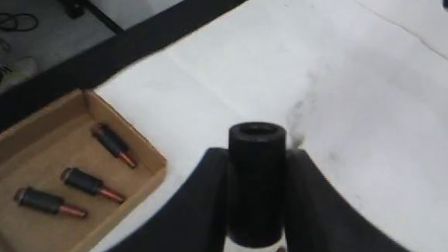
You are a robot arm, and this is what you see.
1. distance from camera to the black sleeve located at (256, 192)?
106 mm from the camera.
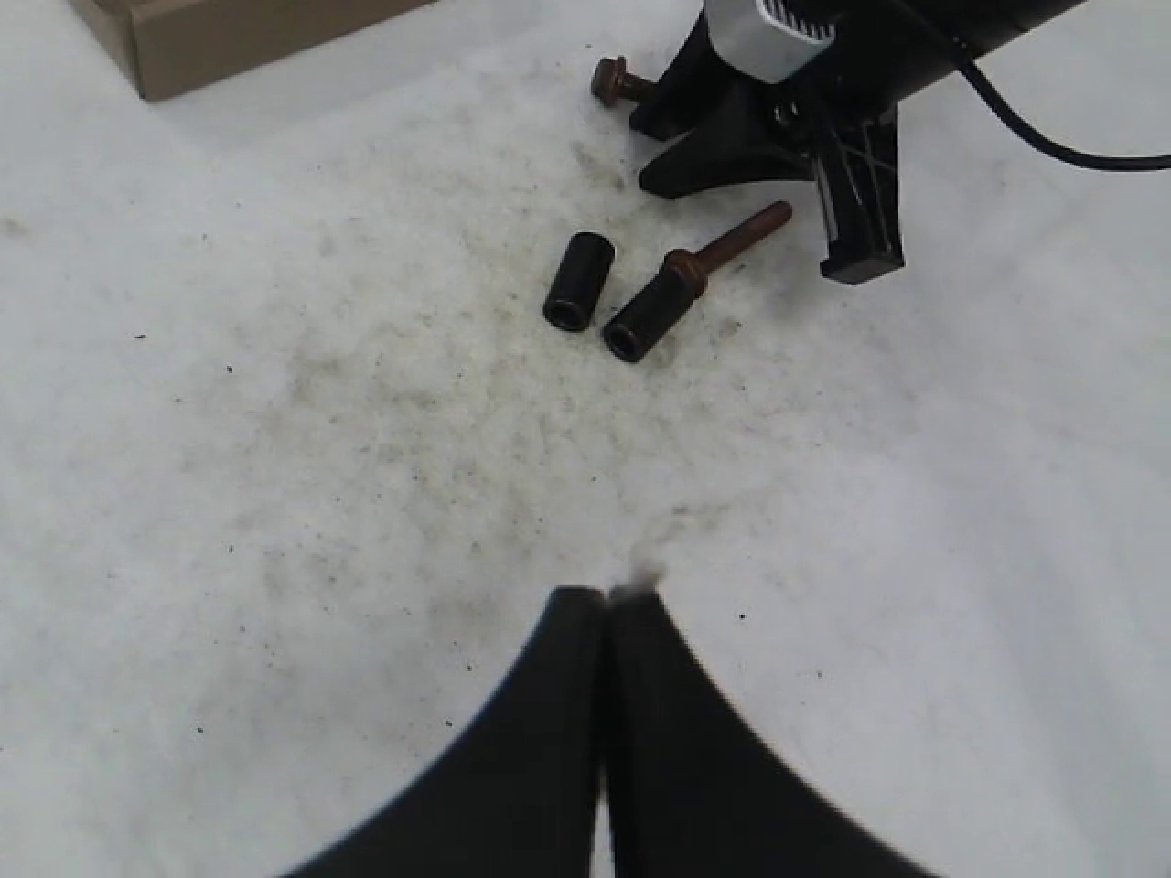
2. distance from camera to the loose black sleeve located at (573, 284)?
319 mm from the camera.
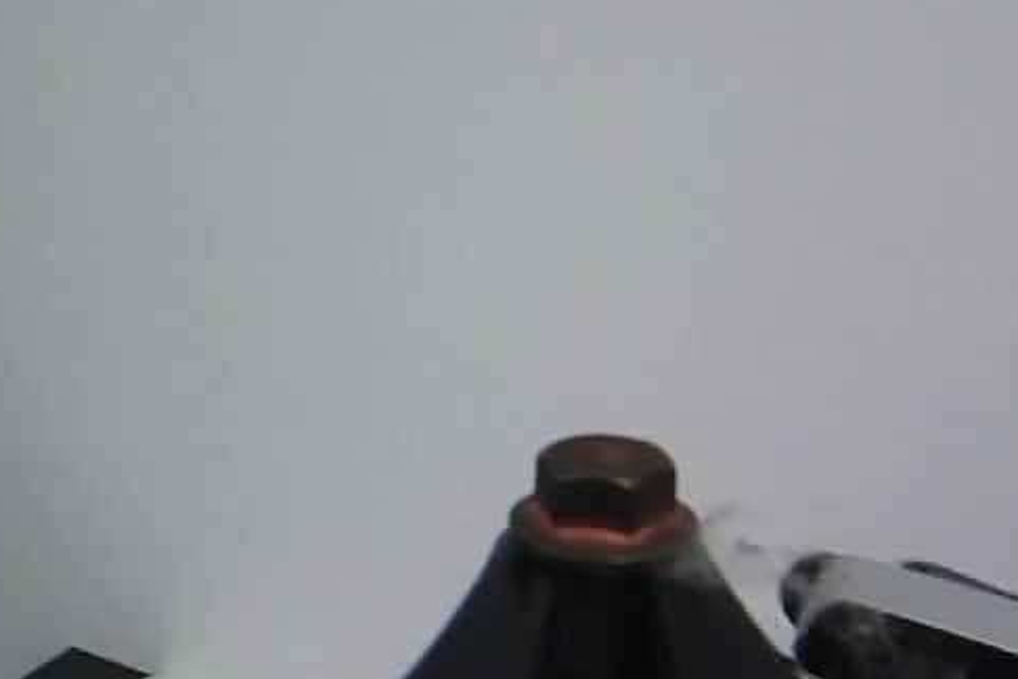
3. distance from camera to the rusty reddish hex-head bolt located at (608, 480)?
103 mm from the camera.
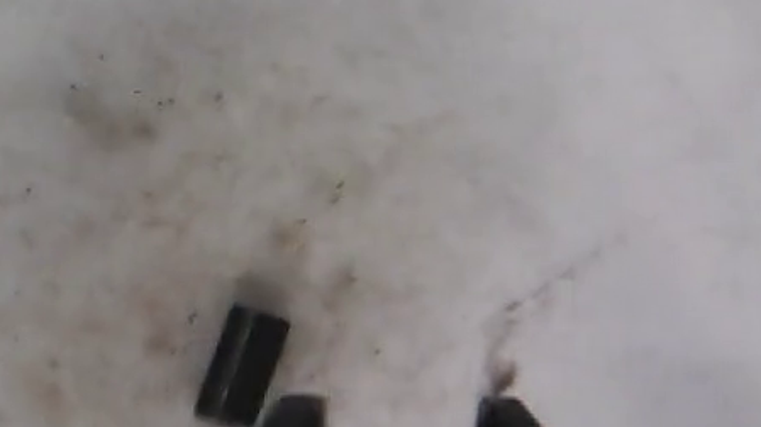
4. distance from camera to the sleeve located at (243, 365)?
245 mm from the camera.
